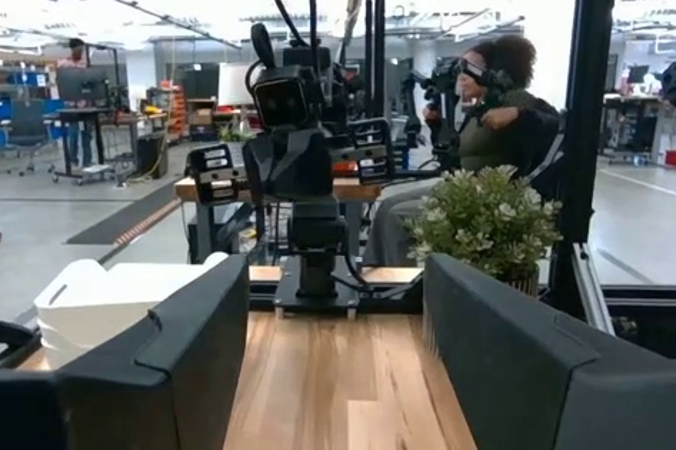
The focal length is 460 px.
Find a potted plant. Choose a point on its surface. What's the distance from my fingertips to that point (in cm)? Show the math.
Where the fingertips would meet: at (344, 277), depth ≈ 11.0 cm
Potted plant: at (485, 223), depth ≈ 51.9 cm
Ahead = object depth - fingertip depth = 51.9 - 11.0 = 40.9 cm
Right of the fingertips ≈ 19.6 cm
Down from the fingertips ≈ 1.1 cm
Total distance = √(ahead² + right² + down²) = √(40.9² + 19.6² + 1.1²) = 45.4 cm
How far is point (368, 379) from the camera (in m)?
0.547
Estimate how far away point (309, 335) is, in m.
0.650
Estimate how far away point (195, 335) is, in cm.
6.6
